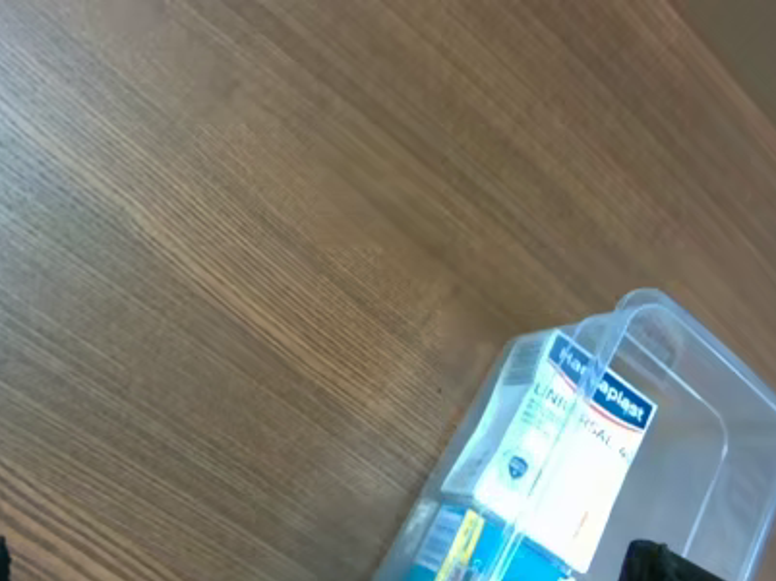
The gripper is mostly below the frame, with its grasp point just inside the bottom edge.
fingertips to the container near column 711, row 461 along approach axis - 0.215 m
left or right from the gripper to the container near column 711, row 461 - Right
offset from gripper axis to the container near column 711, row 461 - Right 0.219 m, then down 0.137 m
